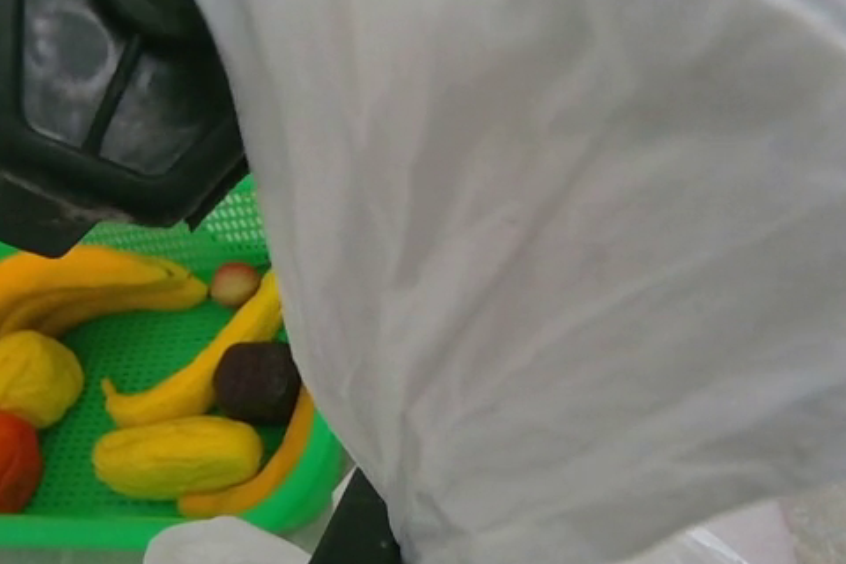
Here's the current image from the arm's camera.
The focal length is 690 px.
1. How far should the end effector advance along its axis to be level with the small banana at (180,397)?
~296 millimeters
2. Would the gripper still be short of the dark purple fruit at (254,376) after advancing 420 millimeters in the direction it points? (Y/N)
N
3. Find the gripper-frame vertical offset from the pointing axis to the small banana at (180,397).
down: 242 millimeters
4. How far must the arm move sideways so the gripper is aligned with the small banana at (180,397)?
left: 150 millimeters
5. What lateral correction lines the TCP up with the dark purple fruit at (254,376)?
left: 93 millimeters
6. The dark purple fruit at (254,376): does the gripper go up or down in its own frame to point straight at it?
down
